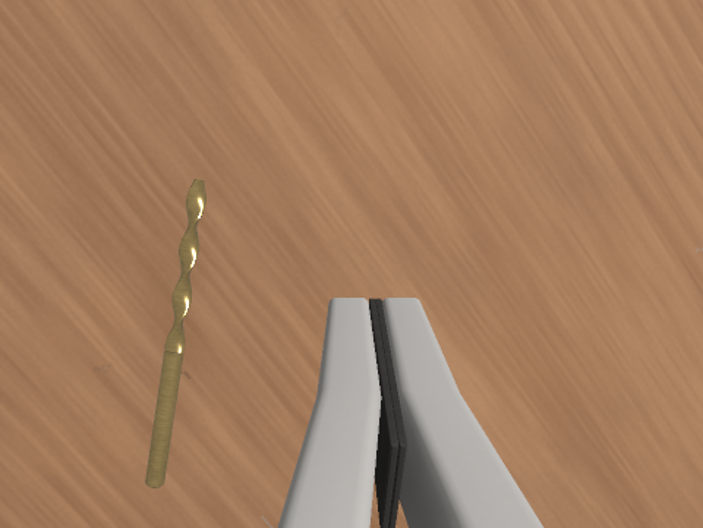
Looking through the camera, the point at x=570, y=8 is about 4.7 inches away.
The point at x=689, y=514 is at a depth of 5.5 inches.
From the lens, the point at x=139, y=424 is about 4.5 inches away.
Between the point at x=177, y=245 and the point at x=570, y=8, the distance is 3.8 inches.
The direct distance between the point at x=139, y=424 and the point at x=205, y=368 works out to 0.7 inches.
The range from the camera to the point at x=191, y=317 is 4.4 inches.
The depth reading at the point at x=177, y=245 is 4.4 inches.
